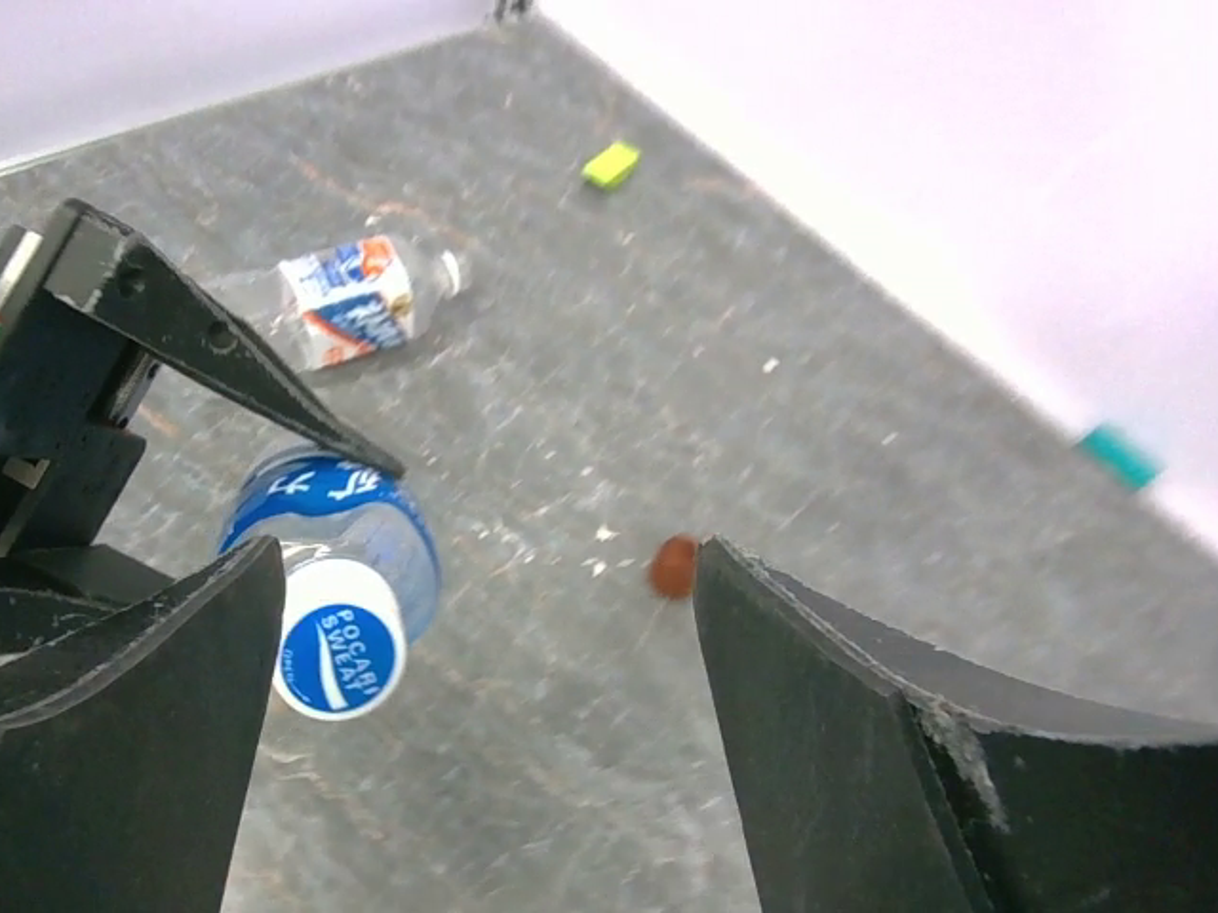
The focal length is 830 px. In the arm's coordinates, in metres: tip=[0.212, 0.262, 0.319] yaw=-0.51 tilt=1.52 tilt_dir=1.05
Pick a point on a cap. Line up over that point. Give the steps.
Cap: pixel (341, 657)
Going straight down, the gripper lands at: (405, 863)
Offset right in the picture ≈ -0.027 m
Offset up in the picture ≈ -0.006 m (as if seen from straight overhead; perspective puts the point's pixel above the landing spot)
Picture right, in the arm's axes = (cos(yaw), sin(yaw)) = (cos(-0.51), sin(-0.51)) = (0.873, -0.488)
Picture up, in the arm's axes = (-sin(yaw), cos(yaw)) = (0.488, 0.873)
Move = offset right × picture right + offset up × picture up = -0.027 × (0.873, -0.488) + (-0.006) × (0.488, 0.873) = (-0.026, 0.008) m
New position = tip + move = (0.212, 0.262) + (-0.026, 0.008) = (0.186, 0.270) m
Distance to move = √((-0.026)² + 0.008²) = 0.027 m
Already lined up (within 0.02 m)? 0.027 ≥ 0.02, so no
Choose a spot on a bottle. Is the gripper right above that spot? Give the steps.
Bottle: pixel (347, 299)
Going straight down, the gripper lands at: (405, 863)
Offset right in the picture ≈ -0.059 m
Offset up in the picture ≈ 0.305 m
Picture right, in the arm's axes = (cos(yaw), sin(yaw)) = (cos(-0.51), sin(-0.51)) = (0.873, -0.488)
Picture up, in the arm's axes = (-sin(yaw), cos(yaw)) = (0.488, 0.873)
Move = offset right × picture right + offset up × picture up = -0.059 × (0.873, -0.488) + 0.305 × (0.488, 0.873) = (0.097, 0.295) m
New position = tip + move = (0.212, 0.262) + (0.097, 0.295) = (0.309, 0.557) m
Distance to move = √(0.097² + 0.295²) = 0.311 m
Lined up (within 0.02 m)? 0.311 ≥ 0.02, so no
